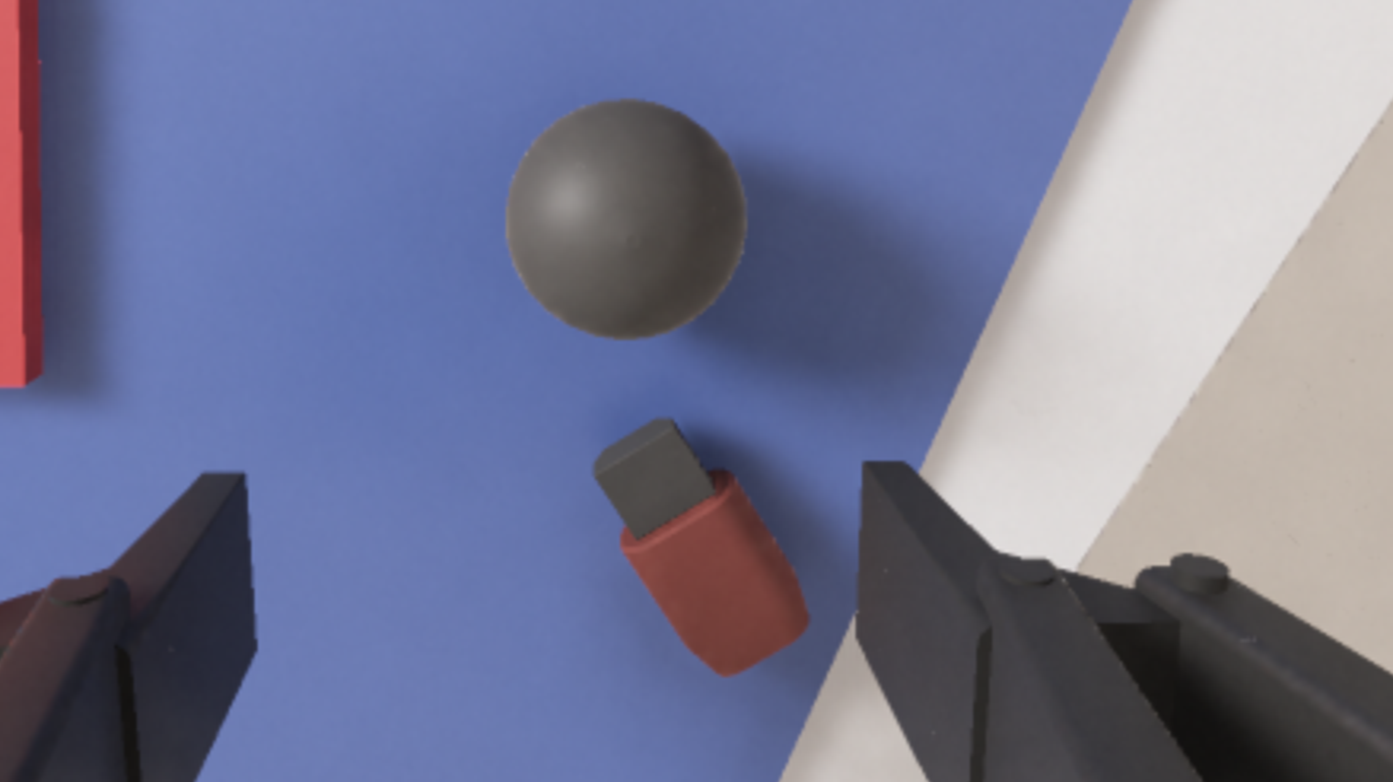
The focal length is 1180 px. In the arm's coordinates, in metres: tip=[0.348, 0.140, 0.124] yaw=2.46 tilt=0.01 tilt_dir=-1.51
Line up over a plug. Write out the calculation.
Plug: pixel (701, 551)
Where the gripper would land: (557, 453)
Offset right in the image ≈ 0.019 m
Offset up in the image ≈ -0.009 m
Image right, in the arm's axes = (cos(yaw), sin(yaw)) = (cos(2.46), sin(2.46)) = (-0.777, 0.630)
Image up, in the arm's axes = (-sin(yaw), cos(yaw)) = (-0.630, -0.777)
Move = offset right × image right + offset up × image up = 0.019 × (-0.777, 0.630) + (-0.009) × (-0.630, -0.777) = (-0.009, 0.019) m
Target = tip + move = (0.348, 0.140) + (-0.009, 0.019) = (0.339, 0.159) m
Distance to move = √((-0.009)² + 0.019²) = 0.021 m
Already lined up (within 0.02 m)? 0.021 ≥ 0.02, so no
